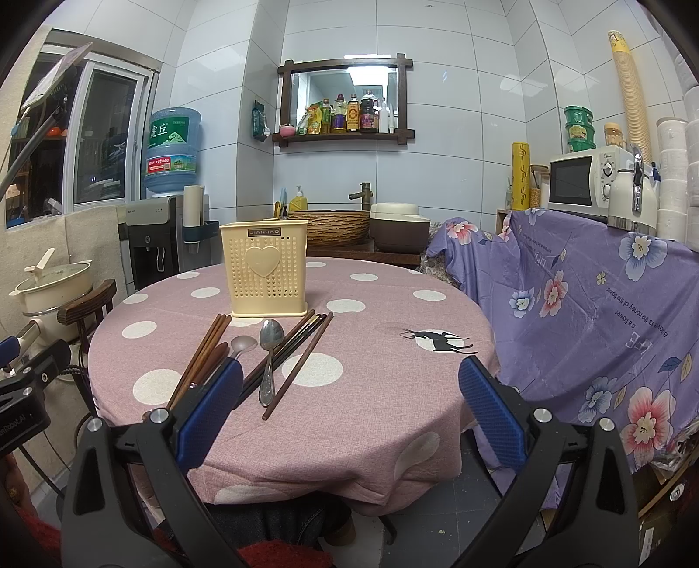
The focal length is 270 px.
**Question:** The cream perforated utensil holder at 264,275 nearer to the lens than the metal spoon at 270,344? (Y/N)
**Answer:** N

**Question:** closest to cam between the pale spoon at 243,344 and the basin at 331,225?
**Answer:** It's the pale spoon.

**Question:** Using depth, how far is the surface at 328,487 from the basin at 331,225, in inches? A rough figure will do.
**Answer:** They're about 38 in apart.

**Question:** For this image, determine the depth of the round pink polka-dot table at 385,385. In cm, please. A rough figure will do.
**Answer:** I'd say 28 cm.

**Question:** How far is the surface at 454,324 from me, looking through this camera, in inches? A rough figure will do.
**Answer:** Estimated at 17 in.

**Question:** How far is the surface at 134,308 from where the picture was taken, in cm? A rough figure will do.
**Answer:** 43 cm, roughly.

